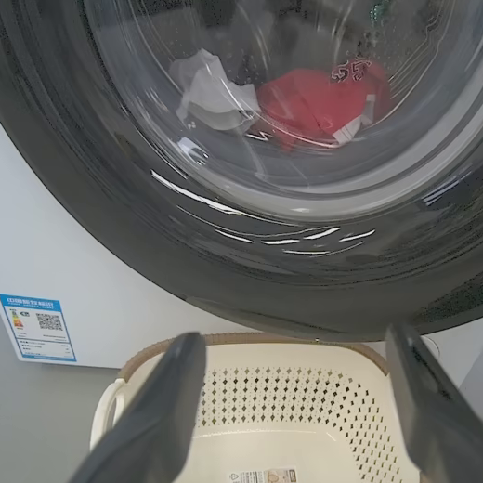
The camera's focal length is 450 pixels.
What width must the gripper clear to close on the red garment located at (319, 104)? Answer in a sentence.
The breadth of the red garment located at (319, 104) is about 7.5 centimetres.
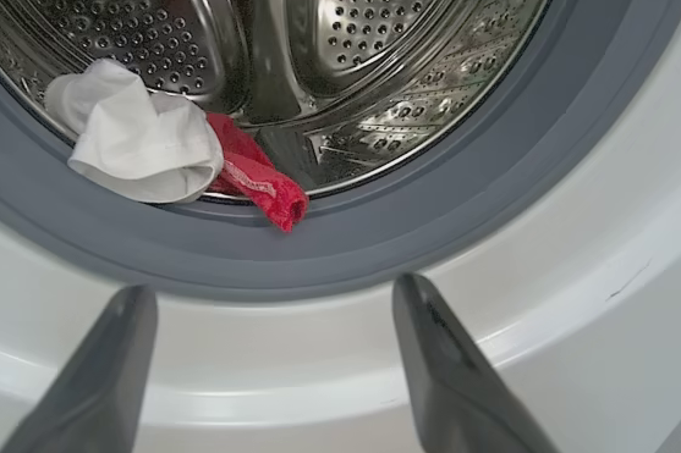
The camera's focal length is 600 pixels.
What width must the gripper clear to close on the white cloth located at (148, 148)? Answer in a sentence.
The breadth of the white cloth located at (148, 148) is about 5.1 centimetres.
